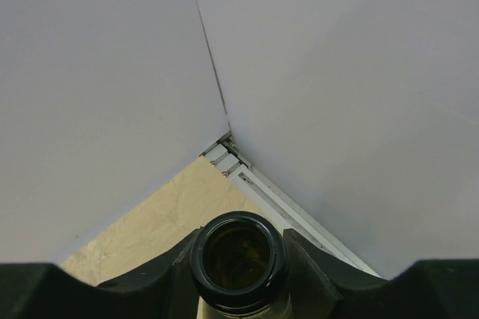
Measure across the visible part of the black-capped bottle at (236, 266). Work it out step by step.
True span ~ 2.9 cm
Endpoints: (192, 270), (287, 263)
Apparent span = sqrt((287 - 192)**2 + (270 - 263)**2) = 95 px
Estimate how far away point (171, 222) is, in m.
0.41
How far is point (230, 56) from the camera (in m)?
0.34
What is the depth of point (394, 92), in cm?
19.5
